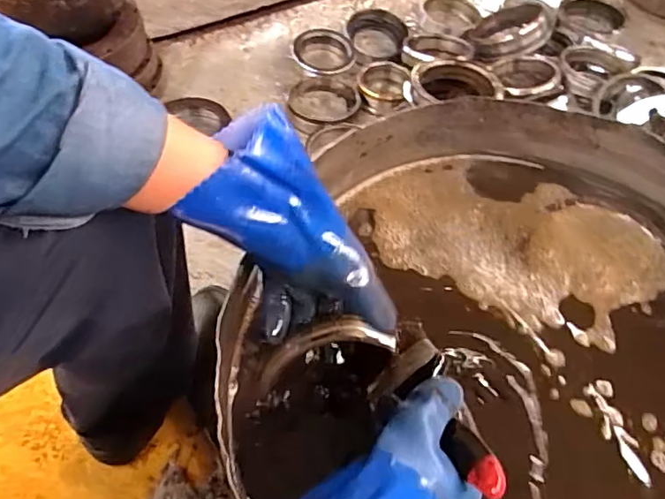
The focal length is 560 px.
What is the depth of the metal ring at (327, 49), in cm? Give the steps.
Edge pixels: (292, 52), (355, 52)
Real size ≈ 13.4 cm
Apparent size = 355 − 292 = 63 px
Depth = focal length × real size / apparent size = 560 × 13.4 / 63 = 119.1 cm
